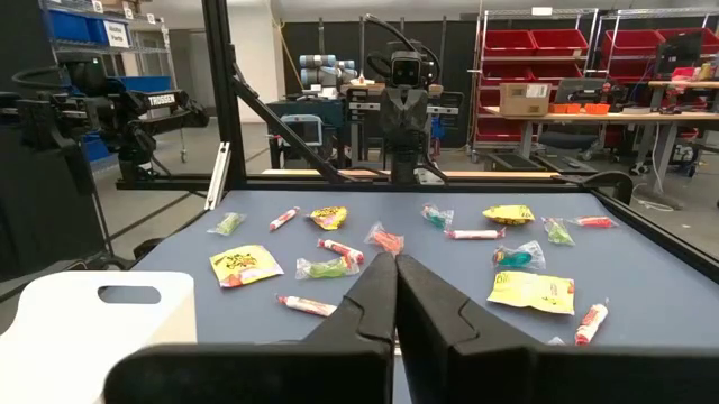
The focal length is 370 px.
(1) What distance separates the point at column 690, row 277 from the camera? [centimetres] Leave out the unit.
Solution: 43.2
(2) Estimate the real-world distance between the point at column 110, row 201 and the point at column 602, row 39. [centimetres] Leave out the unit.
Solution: 537.1
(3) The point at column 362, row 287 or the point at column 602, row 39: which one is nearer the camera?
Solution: point at column 362, row 287
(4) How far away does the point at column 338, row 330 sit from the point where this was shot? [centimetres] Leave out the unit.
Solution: 6.2
